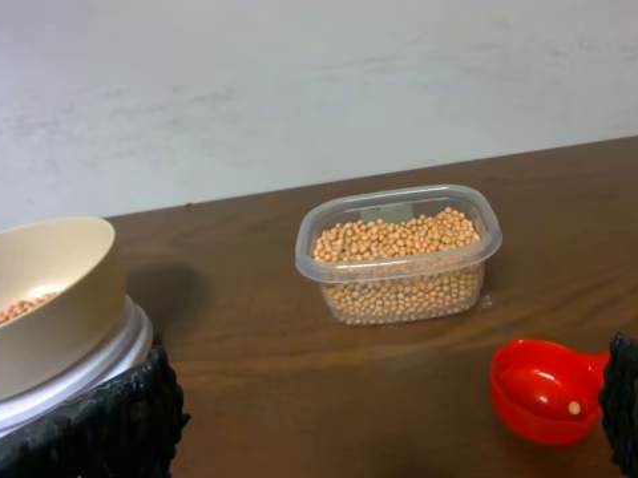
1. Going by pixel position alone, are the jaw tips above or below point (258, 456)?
above
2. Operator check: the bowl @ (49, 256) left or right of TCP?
left
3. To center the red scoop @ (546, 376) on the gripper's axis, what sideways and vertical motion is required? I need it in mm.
right 105, down 124
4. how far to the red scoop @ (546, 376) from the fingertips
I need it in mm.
216
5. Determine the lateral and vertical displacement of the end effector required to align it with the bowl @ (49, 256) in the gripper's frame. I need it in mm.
left 289, down 99
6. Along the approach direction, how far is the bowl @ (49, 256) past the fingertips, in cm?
25.6
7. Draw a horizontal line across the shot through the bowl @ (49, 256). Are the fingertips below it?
yes
